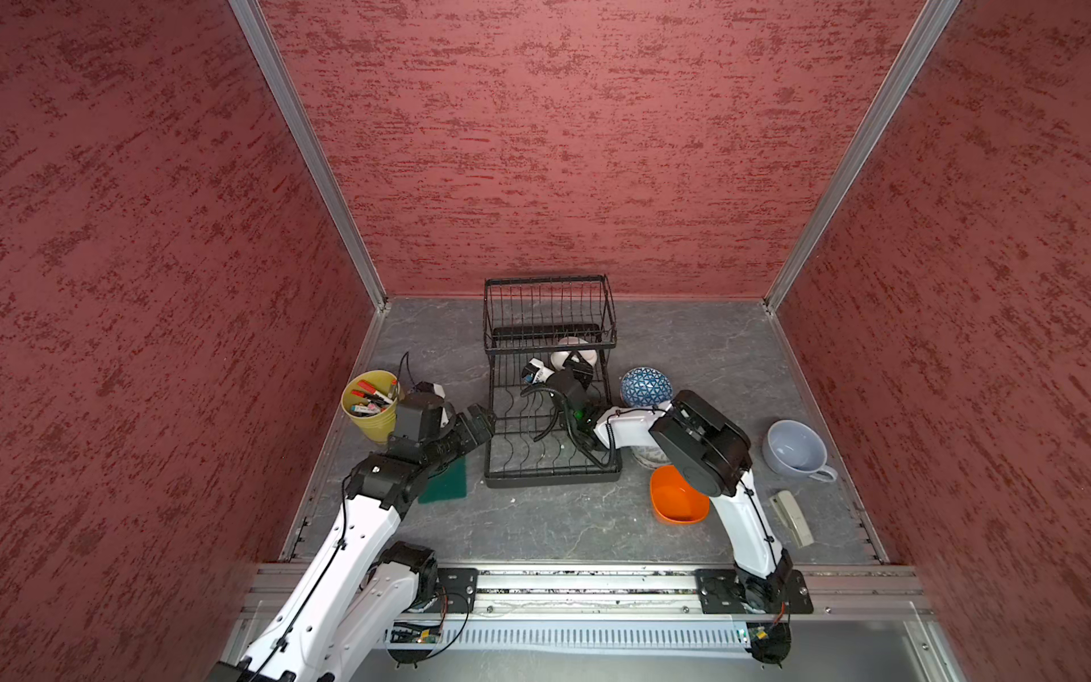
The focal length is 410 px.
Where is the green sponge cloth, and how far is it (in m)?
(446, 484), 0.873 m
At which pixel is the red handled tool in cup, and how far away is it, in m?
(375, 398), 0.903 m
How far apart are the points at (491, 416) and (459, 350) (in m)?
0.391
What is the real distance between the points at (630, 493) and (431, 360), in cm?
60.4
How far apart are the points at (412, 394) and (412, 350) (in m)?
0.521
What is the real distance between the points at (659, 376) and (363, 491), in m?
0.662
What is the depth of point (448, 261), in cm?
117.1
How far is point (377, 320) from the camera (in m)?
1.251
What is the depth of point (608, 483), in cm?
88.3
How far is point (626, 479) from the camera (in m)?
0.893
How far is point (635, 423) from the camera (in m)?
0.654
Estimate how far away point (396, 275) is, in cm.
121.6
